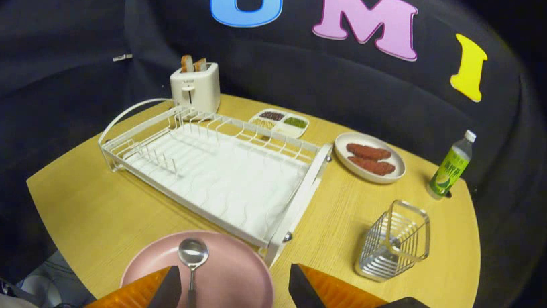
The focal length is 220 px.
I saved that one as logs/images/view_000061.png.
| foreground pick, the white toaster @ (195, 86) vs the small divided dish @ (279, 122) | the white toaster |
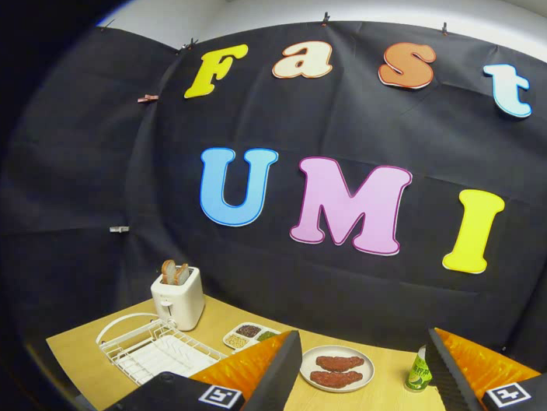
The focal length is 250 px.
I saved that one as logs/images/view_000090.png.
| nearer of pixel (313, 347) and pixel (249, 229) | pixel (313, 347) |
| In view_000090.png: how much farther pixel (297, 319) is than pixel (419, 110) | 181 mm |
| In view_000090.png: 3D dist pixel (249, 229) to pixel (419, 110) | 735 mm |
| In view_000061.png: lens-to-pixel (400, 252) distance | 215 mm |
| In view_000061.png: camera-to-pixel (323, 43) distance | 648 mm |
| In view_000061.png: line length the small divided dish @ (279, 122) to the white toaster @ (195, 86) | 264 mm |
